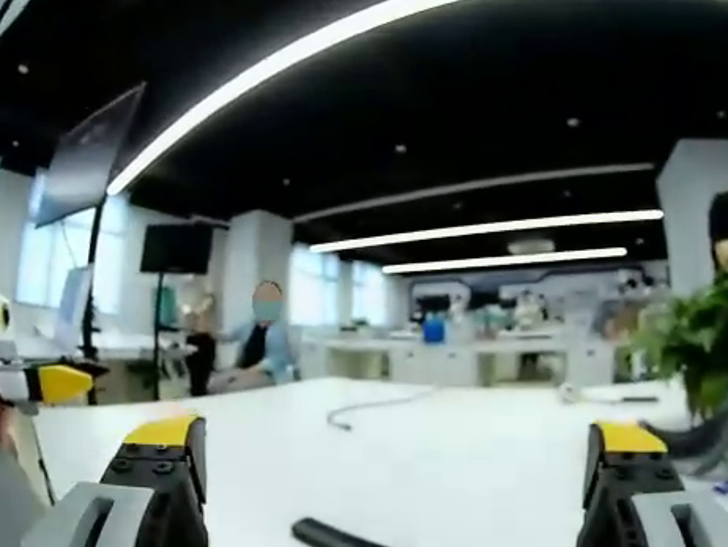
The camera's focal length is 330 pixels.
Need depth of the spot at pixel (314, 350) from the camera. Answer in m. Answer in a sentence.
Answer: In camera coordinates, the spot at pixel (314, 350) has a depth of 2.909 m.
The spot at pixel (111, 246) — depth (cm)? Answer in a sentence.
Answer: Seen from the camera, the spot at pixel (111, 246) lies at a depth of 292.7 cm.
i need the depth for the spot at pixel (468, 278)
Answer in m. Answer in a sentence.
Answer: The camera is separated from the spot at pixel (468, 278) by 5.262 m.
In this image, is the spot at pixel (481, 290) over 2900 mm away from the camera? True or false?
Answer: true
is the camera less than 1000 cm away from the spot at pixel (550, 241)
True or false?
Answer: true
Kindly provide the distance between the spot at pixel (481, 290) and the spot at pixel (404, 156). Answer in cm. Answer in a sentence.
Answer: The actual distance between the spot at pixel (481, 290) and the spot at pixel (404, 156) is close to 291.5 cm.
